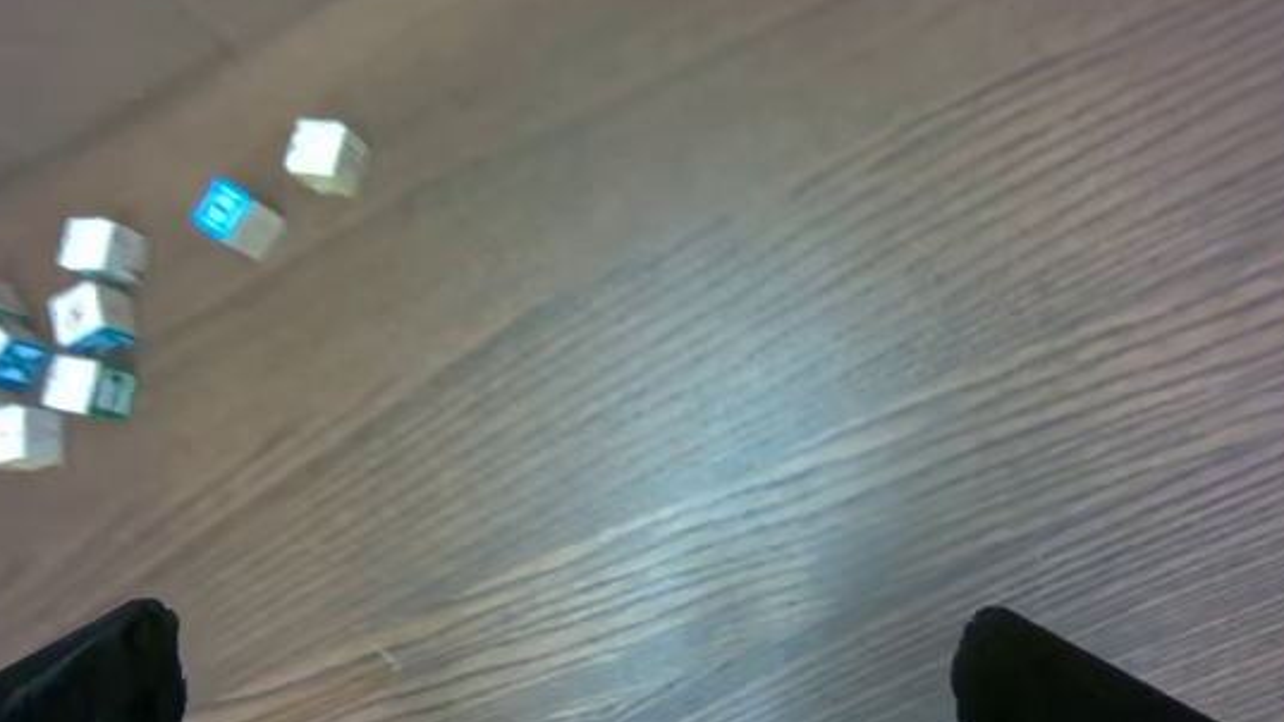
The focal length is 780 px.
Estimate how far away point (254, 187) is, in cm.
47.2
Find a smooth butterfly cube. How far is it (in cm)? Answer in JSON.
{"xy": [235, 218], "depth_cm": 43.2}
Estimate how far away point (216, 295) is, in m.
0.461
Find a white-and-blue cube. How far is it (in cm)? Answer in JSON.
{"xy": [1, 352], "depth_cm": 45.5}
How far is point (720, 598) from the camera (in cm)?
34.8
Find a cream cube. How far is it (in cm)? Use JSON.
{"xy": [323, 158], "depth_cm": 42.7}
